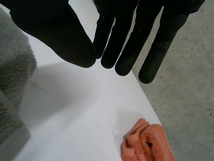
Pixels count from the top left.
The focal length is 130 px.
What's the range from the camera to the towel at pixel x=13, y=77? Use a full sentence.
In this image, the depth of the towel at pixel x=13, y=77 is roughly 184 mm.

How far is the point at x=31, y=45 from where the picture was taken? Use a full sentence.
The distance from the camera to the point at x=31, y=45 comes out to 233 mm.

So which is further, the point at x=97, y=68 or the point at x=187, y=82? Use a full sentence.
In this photo, of the point at x=97, y=68 and the point at x=187, y=82, the more distant one is the point at x=187, y=82.

So how far away from us is the point at x=38, y=53 in this picture? Use a full sentence.
The point at x=38, y=53 lies at roughly 236 mm from the camera.

From where the camera is, is the point at x=208, y=38 the more distant one compared to the point at x=25, y=81? Return a boolean.
True

Estimate the distance between the camera and the point at x=211, y=40. Use a full sentence.
Along the camera's viewing axis, the point at x=211, y=40 is 496 mm out.

